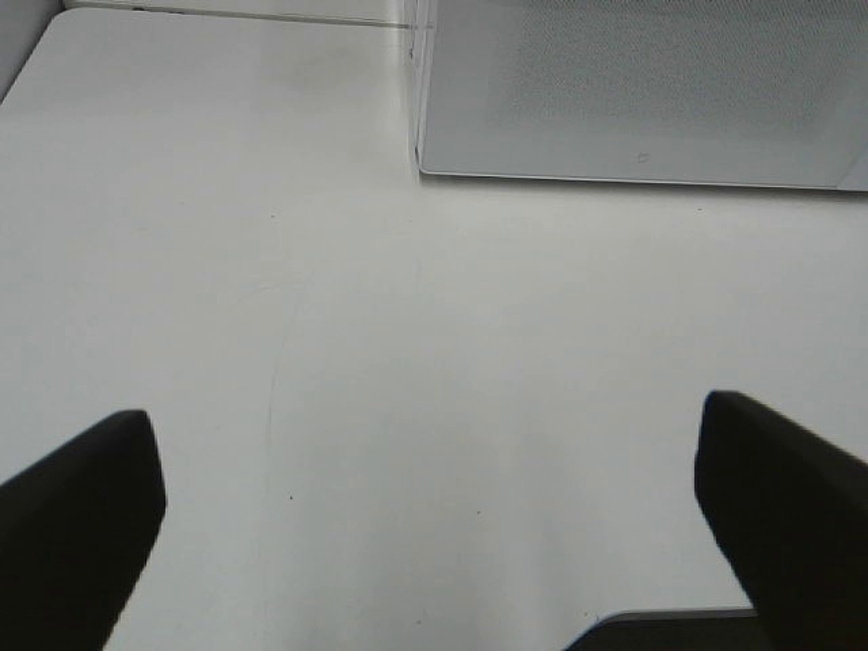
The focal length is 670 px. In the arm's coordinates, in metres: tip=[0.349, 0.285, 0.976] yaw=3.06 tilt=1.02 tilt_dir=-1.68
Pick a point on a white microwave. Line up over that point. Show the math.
White microwave: at (638, 88)
Spot straight below the gripper: below the picture
Gap right in the picture ≈ 0.162 m
Gap up in the picture ≈ 0.368 m
Picture right, in the arm's axes = (cos(yaw), sin(yaw)) = (cos(3.06), sin(3.06)) = (-0.997, 0.082)
Picture up, in the arm's axes = (-sin(yaw), cos(yaw)) = (-0.082, -0.997)
Move = gap right · picture right + gap up · picture up = 0.162 · (-0.997, 0.082) + 0.368 · (-0.082, -0.997) = (-0.192, -0.354) m
Target = tip + move = (0.349, 0.285) + (-0.192, -0.354) = (0.157, -0.069) m
Length of the move = √((-0.192)² + (-0.354)²) = 0.403 m
Lined up before moving (within 0.02 m)? 0.403 ≥ 0.02, so no
